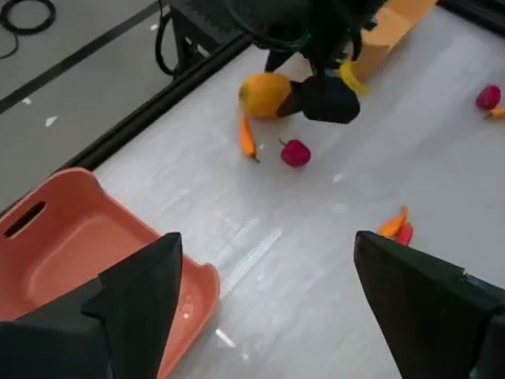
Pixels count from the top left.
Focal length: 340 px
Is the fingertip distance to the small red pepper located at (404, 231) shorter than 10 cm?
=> no
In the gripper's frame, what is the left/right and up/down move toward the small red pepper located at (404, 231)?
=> 18.1 cm right, then 11.7 cm down
